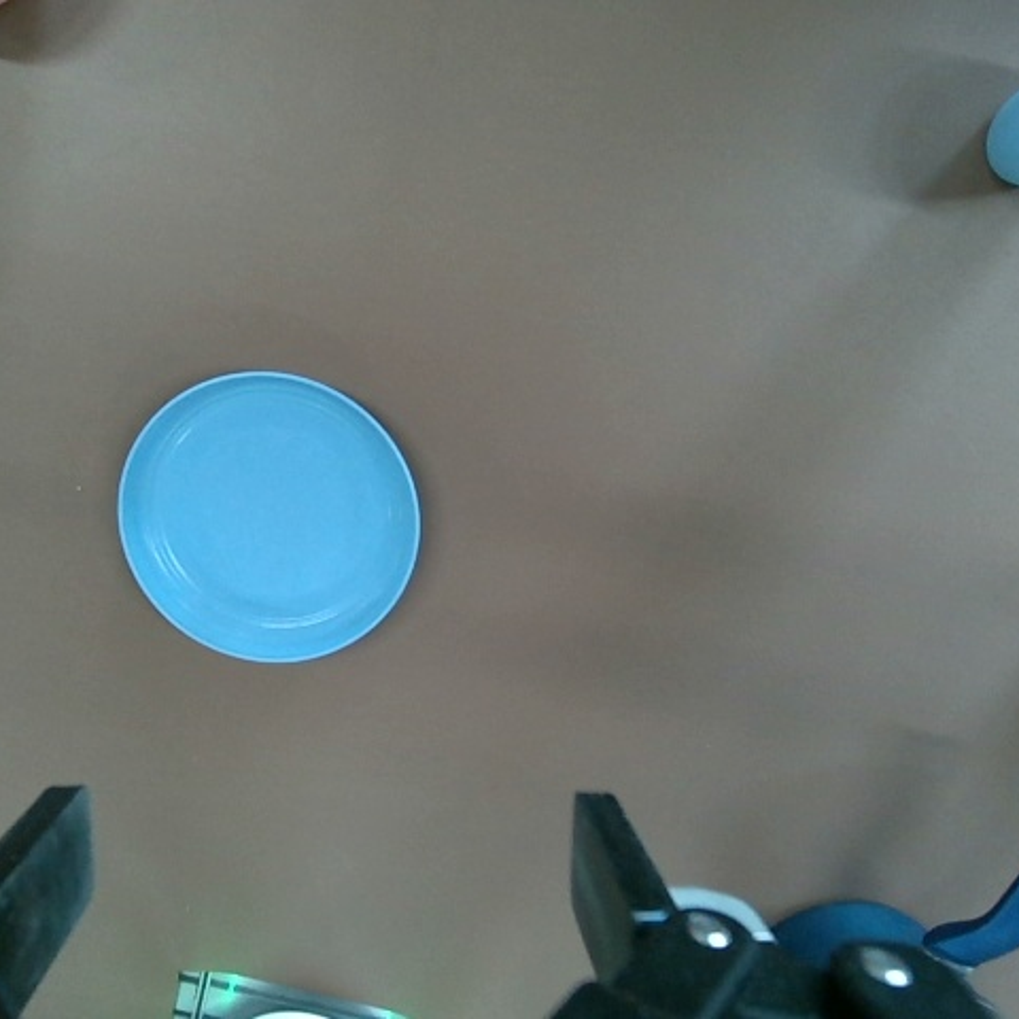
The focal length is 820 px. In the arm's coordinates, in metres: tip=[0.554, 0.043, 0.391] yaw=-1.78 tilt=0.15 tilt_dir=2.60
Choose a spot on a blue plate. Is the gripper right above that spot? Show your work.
Blue plate: pixel (268, 516)
Spot straight below the gripper: (399, 456)
Error right in the picture: about -0.089 m
Error up in the picture: about -0.044 m
Picture right, in the arm's axes = (cos(yaw), sin(yaw)) = (cos(-1.78), sin(-1.78)) = (-0.208, -0.978)
Picture up, in the arm's axes = (-sin(yaw), cos(yaw)) = (0.978, -0.208)
Move = error right * picture right + error up * picture up = -0.089 * (-0.208, -0.978) + (-0.044) * (0.978, -0.208) = (-0.025, 0.096) m
New position = tip + move = (0.554, 0.043) + (-0.025, 0.096) = (0.529, 0.139) m
Length of the move = sqrt((-0.025)^2 + 0.096^2) = 0.099 m
Lined up (within 0.02 m)? 0.099 >= 0.02, so no
